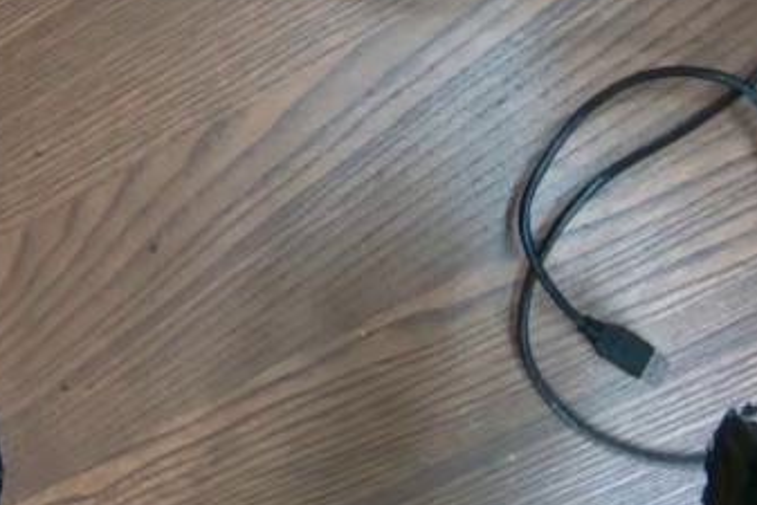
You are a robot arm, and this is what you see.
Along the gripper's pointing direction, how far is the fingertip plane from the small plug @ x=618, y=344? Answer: 0.189 m
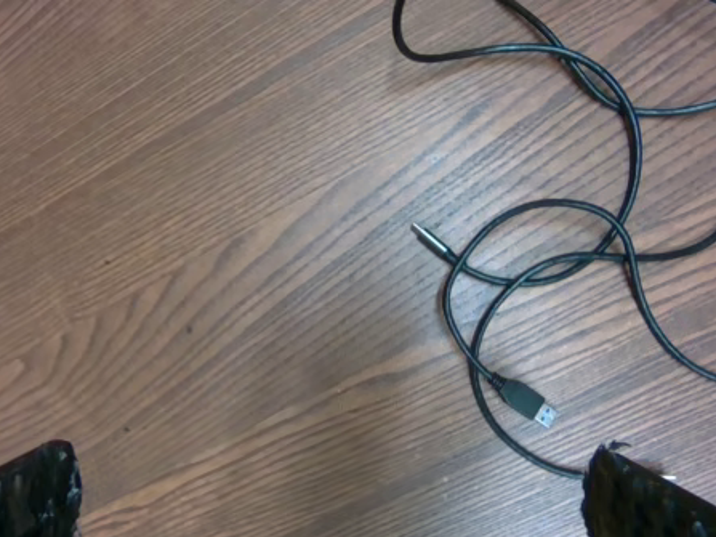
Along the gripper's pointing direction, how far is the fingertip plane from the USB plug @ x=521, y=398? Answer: 0.187 m
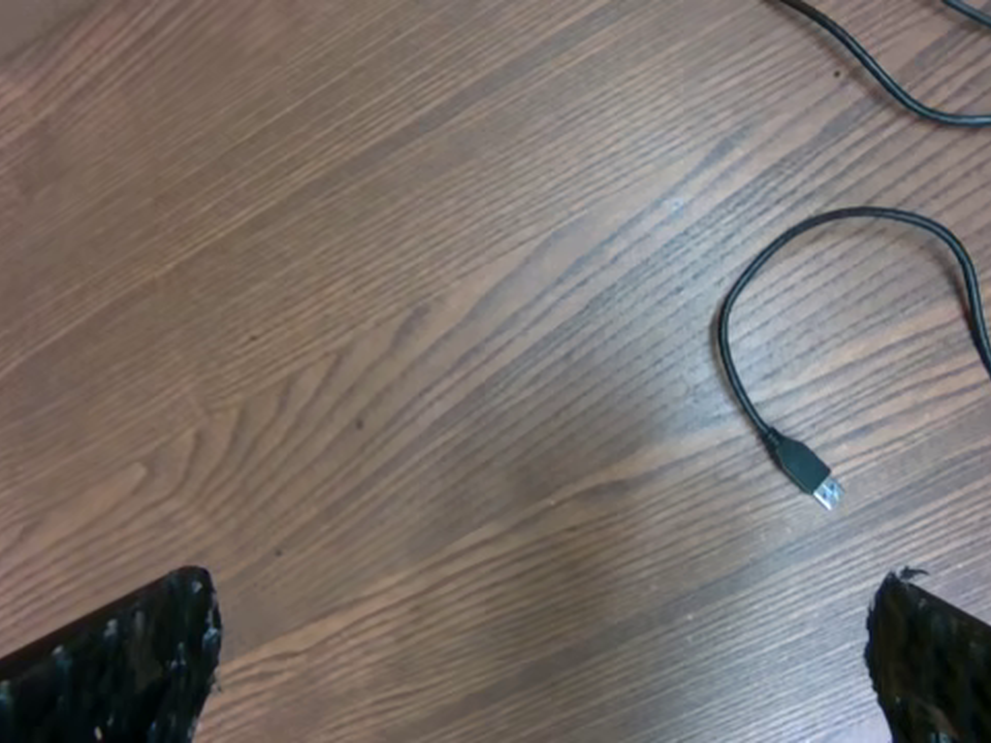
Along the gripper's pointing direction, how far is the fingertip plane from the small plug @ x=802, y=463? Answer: 0.202 m
